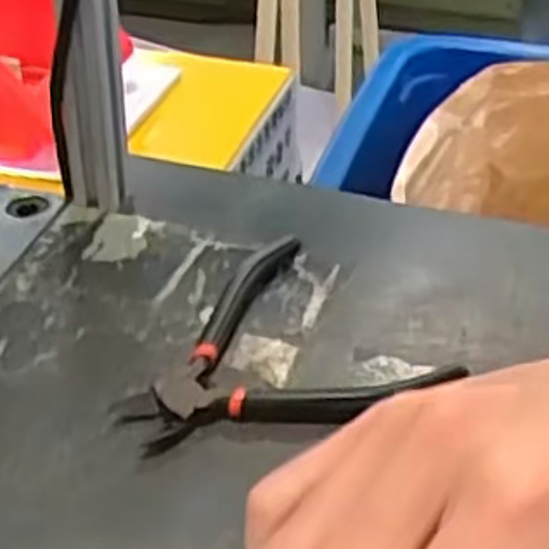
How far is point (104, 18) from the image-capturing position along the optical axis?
0.42 meters

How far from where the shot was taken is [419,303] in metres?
0.44

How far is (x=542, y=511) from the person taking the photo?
20.2 centimetres

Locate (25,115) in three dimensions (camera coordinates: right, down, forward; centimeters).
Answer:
(-13.8, -8.8, 58.4)

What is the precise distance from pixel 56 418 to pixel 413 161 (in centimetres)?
49.7

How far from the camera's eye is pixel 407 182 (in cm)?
80.9

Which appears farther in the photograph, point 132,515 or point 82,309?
point 82,309

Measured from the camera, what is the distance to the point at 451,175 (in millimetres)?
876

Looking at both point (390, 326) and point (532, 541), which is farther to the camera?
point (390, 326)

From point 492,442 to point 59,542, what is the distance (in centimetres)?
17.2

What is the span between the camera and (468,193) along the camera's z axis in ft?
2.98

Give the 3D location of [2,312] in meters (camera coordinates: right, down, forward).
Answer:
(-0.108, 0.015, 0.420)

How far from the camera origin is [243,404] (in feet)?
1.23

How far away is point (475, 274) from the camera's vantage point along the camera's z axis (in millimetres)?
450

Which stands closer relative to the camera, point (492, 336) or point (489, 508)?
point (489, 508)

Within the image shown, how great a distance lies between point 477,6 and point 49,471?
2604 mm

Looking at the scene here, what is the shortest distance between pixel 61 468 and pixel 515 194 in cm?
73.1

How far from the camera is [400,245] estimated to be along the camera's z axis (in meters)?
0.46

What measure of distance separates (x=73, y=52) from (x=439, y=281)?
0.18 m

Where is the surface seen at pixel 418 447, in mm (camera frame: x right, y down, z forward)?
(30, 36, 220)

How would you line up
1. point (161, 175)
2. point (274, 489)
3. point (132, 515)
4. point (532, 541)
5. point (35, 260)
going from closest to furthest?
point (532, 541) → point (274, 489) → point (132, 515) → point (35, 260) → point (161, 175)

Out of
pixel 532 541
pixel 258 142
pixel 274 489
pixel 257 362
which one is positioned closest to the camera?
pixel 532 541

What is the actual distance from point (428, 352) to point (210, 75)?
35.6cm
